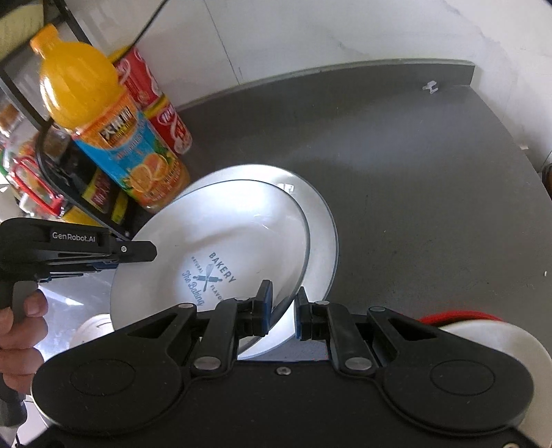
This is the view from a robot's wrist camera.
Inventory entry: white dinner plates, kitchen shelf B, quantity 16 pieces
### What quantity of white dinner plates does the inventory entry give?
16 pieces

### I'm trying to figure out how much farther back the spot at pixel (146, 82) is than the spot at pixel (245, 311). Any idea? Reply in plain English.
With the spot at pixel (245, 311) set to zero depth, the spot at pixel (146, 82) sits at 18.4 cm.

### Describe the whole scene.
A black gripper holds a tilted white plate over a dark grey counter, with another white dish behind it. Drinks, including a bottle of orange liquid, stand at the upper left, and part of a hand shows at the left edge. More round dishes sit at the lower right, and a pale wall runs along the back.

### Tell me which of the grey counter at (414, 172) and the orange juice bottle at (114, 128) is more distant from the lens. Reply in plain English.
Comparing the grey counter at (414, 172) with the orange juice bottle at (114, 128), the object at greater depth is the grey counter.

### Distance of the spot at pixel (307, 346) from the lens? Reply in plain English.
Measured from the camera, the spot at pixel (307, 346) is 20.3 cm away.

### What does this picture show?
A robot gripper is holding a white plate with the word BAKERY printed on it, above a dark grey counter with other dishes and some drinks nearby.

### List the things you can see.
A black gripper, white plates, an orange drink bottle, red cans, a dark grey counter and a white bowl-like dish.

